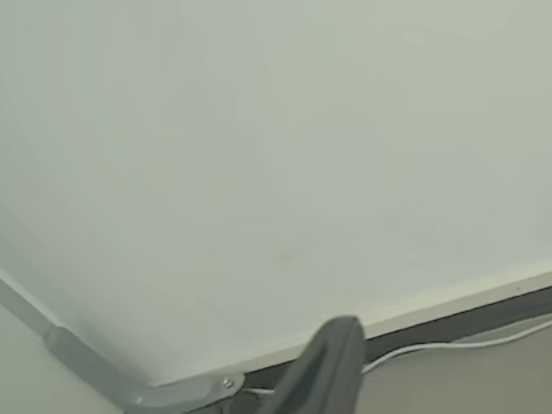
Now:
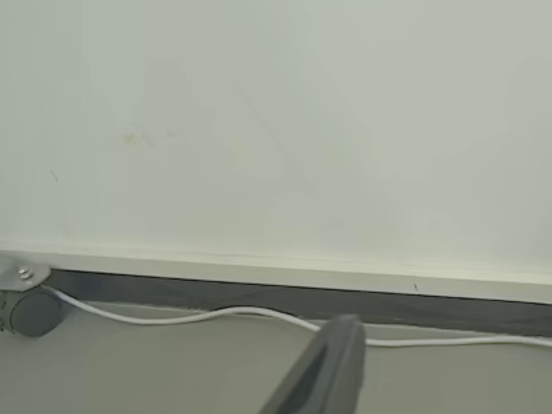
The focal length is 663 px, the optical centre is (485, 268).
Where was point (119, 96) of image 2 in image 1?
[267, 229]
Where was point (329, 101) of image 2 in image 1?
[418, 180]
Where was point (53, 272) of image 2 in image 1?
[247, 375]
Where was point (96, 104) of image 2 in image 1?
[251, 240]
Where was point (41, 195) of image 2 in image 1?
[221, 321]
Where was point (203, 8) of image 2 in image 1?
[315, 149]
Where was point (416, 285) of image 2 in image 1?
[518, 288]
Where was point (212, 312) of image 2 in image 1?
[371, 363]
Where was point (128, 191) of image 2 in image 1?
[287, 295]
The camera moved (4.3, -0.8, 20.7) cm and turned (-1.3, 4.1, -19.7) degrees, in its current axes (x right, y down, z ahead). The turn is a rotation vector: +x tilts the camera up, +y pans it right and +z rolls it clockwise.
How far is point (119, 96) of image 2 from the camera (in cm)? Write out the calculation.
Same point in image 1: (267, 229)
Lens distortion: small
Corrected for the turn = (267, 229) rotated by (1.3, -4.1, 19.7) degrees = (243, 131)
Disparity in x = 243 − 119 = 124 px
Pixels from centre = 243 − 485 = -242 px
Depth = (focal length × move right − pixels from centre × move ahead) ÷ disparity = (663 × 4.3 − (-242) × 20.7) ÷ 124 = (2850.9 − (-5009.4)) ÷ 124 = 7860.3 ÷ 124 = 63.4 cm
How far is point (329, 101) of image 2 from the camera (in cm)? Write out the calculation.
Same point in image 1: (418, 180)
Lens distortion: small
Corrected for the turn = (418, 180) rotated by (1.3, -4.1, 19.7) degrees = (407, 138)
Disparity in x = 407 − 329 = 78 px
Pixels from centre = 407 − 485 = -78 px
Depth = (focal length × move right − pixels from centre × move ahead) ÷ disparity = (663 × 4.3 − (-78) × 20.7) ÷ 78 = (2850.9 − (-1614.6)) ÷ 78 = 4465.5 ÷ 78 = 57.2 cm
